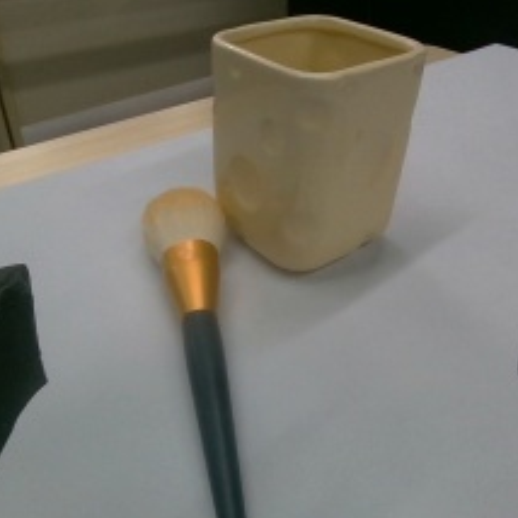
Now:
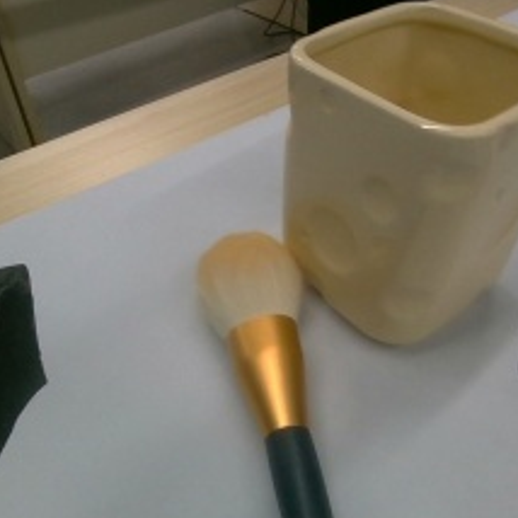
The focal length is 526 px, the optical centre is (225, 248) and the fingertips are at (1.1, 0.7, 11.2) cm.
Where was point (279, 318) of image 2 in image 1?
[202, 242]
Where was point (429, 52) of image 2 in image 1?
[326, 51]
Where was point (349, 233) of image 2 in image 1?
[255, 172]
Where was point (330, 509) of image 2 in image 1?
[226, 368]
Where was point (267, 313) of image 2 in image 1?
[193, 238]
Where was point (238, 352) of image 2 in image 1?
[168, 267]
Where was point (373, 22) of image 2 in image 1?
[283, 26]
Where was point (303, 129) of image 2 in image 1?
[221, 94]
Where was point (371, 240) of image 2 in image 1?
[268, 173]
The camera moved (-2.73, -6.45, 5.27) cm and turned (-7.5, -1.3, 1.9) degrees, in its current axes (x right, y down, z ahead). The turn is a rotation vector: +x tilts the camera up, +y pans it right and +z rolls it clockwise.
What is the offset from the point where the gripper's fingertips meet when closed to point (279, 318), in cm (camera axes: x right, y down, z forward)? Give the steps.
Same point in image 1: (202, 242)
Lens distortion: small
Corrected for the turn = (202, 242) rotated by (7.5, 1.3, -1.9) degrees = (212, 173)
Shift in y = 173 - 318 = -145 px
Pixels from centre = 173 - 248 = -75 px
Depth = (focal length * move down - pixels from centre * move ahead) / shift = (526 * (-6.45) - (-75) * 5.27) / (-145) = (-3392.7 - (-395.25)) / (-145) = -2997.45 / (-145) = 20.7 cm
Right of the camera = (x - centre x) * depth / focal length = (279 - 225) * 20.7 / 526 = 2.1 cm
Down from the camera = (y - centre y) * depth / focal length = (318 - 248) * 20.7 / 526 = 2.8 cm
Offset = (right, down, depth) - fingertips = (2.1, 2.8, 20.7) - (1.1, 0.7, 11.2) = (1.0, 2.1, 9.5) cm
Between the fingers? no
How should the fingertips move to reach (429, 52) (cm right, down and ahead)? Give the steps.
Same point in image 1: (326, 51)
Lens distortion: small
Corrected for the turn = (326, 51) rotated by (7.5, 1.3, -1.9) degrees = (337, -37)
Shift in x = 337 - 429 = -92 px
Pixels from centre = 337 - 225 = 112 px
Depth = (focal length * move right - pixels from centre * move ahead) / shift = (526 * (-2.73) - 112 * 5.27) / (-92) = (-1435.98 - 590.24) / (-92) = -2026.22 / (-92) = 22.0 cm
Right of the camera = (x - centre x) * depth / focal length = (429 - 225) * 22.0 / 526 = 8.5 cm
Down from the camera = (y - centre y) * depth / focal length = (52 - 248) * 22.0 / 526 = -8.2 cm
Offset = (right, down, depth) - fingertips = (8.5, -8.2, 22.0) - (1.1, 0.7, 11.2) = (7.4, -8.9, 10.8) cm
Between the fingers? no
